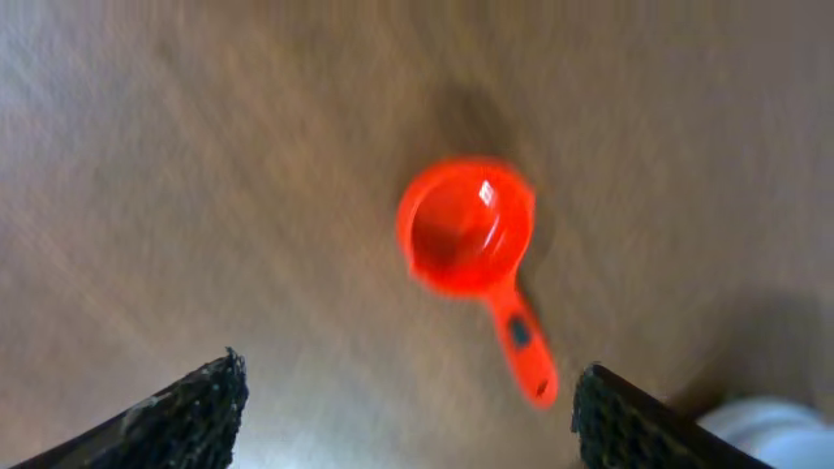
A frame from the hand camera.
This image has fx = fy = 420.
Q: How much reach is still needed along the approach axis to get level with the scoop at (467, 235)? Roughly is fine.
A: 11cm.
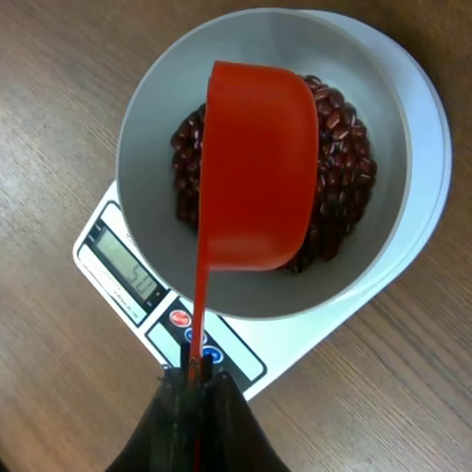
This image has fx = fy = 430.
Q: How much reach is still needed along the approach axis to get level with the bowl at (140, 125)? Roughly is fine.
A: 12cm.
